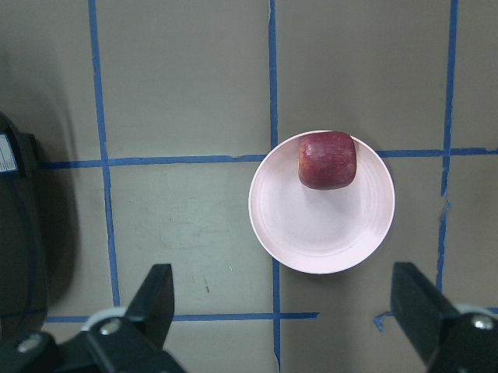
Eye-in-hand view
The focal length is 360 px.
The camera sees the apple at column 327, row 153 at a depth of 43.4 cm.
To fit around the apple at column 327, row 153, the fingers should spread 6.9 cm.
